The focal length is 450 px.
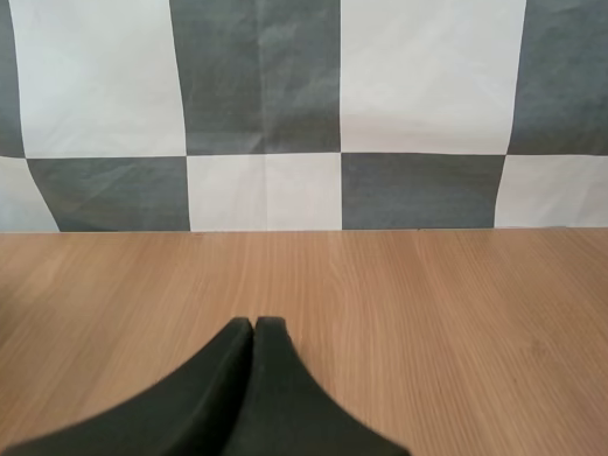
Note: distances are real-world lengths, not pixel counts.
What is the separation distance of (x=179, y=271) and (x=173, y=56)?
20.1cm

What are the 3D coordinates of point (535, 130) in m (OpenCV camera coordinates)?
(0.213, -0.090, 0.409)

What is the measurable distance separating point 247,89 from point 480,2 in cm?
21.9

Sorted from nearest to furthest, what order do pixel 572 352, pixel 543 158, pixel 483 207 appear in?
pixel 572 352, pixel 543 158, pixel 483 207

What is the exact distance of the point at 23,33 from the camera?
0.419 m

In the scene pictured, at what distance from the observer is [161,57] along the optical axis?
1.384 ft

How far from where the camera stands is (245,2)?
1.313 feet

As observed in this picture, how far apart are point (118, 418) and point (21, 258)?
0.441 metres

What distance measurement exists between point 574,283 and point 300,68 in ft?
1.002

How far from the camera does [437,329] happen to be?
33.5 cm

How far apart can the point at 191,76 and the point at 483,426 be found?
0.373 meters

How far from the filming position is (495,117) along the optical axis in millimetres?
410

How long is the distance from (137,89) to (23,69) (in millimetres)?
111

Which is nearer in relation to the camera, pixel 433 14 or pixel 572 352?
pixel 572 352

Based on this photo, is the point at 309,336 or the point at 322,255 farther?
the point at 322,255

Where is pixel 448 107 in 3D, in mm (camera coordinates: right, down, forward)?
(134, -111, 413)

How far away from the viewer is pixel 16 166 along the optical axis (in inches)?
18.05

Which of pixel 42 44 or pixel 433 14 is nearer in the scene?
pixel 433 14

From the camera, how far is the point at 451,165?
435mm

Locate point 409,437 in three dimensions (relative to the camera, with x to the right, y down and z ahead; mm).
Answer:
(59, 119, 258)

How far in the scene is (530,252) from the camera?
421mm

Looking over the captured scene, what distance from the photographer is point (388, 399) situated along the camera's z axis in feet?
0.924

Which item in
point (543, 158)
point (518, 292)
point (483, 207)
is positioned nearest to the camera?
point (518, 292)
